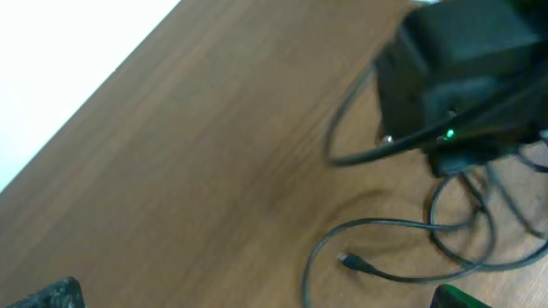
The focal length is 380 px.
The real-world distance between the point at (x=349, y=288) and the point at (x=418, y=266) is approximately 76 mm.
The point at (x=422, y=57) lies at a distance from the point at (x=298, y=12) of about 494 mm.
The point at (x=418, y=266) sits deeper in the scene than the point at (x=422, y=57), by 232 mm.
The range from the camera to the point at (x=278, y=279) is 429 mm.
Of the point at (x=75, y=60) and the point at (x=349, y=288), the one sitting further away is the point at (x=75, y=60).
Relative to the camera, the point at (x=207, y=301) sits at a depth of 440 mm.
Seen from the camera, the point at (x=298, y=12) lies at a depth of 618 mm.
